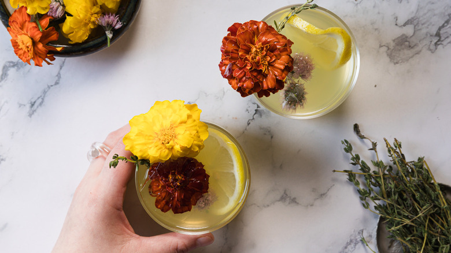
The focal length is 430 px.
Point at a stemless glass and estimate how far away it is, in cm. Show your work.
Position in the image: (215, 188)
Endpoints: (162, 226), (244, 154)
Span in pixels = √((244 - 162)² + (226 - 154)²) = 109 px
Real span ≈ 9.4 cm
Depth = focal length · real span / span in pixels = 430 · 9.4 / 109 = 37.1 cm
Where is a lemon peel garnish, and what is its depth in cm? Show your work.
Position in the image: (327, 41)
Endpoints: (292, 16), (350, 58)
Span in pixels = √((350 - 292)² + (58 - 16)²) = 72 px
Real span ≈ 6.0 cm
Depth = focal length · real span / span in pixels = 430 · 6.0 / 72 = 35.8 cm
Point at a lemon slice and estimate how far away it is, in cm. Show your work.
Position in the image: (223, 171)
Endpoints: (216, 130), (229, 211)
Span in pixels = √((229 - 216)² + (211 - 130)²) = 82 px
Real span ≈ 7.0 cm
Depth = focal length · real span / span in pixels = 430 · 7.0 / 82 = 36.7 cm
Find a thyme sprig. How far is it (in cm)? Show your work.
Position in the image: (129, 160)
Endpoints: (110, 161), (150, 162)
Span in pixels = √((150 - 110)² + (162 - 161)²) = 40 px
Real span ≈ 2.8 cm
Depth = focal length · real span / span in pixels = 430 · 2.8 / 40 = 30.1 cm
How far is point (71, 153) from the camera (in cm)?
43.8
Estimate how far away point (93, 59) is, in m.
0.432
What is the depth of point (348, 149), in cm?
40.8
